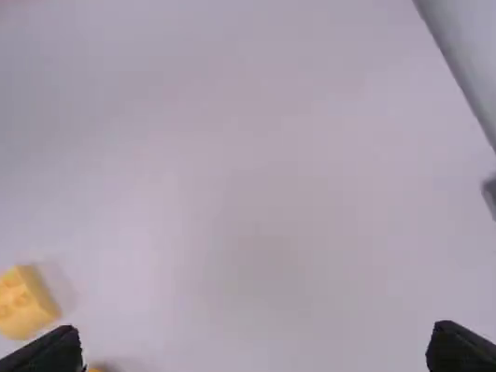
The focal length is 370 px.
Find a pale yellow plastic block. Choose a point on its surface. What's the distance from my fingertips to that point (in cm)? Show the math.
Where the fingertips would meet: pixel (256, 344), depth: about 9.5 cm
Pale yellow plastic block: pixel (17, 301), depth: about 25.5 cm
Ahead = object depth - fingertip depth = 25.5 - 9.5 = 16.0 cm
Right of the fingertips: about -16.7 cm
Down from the fingertips: about 2.9 cm
Straight-line distance = sqrt(ahead^2 + right^2 + down^2) = sqrt(16.0^2 + (-16.7)^2 + 2.9^2) = 23.3 cm
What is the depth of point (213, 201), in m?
0.29
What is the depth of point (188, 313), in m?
0.29
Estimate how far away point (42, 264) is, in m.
0.28
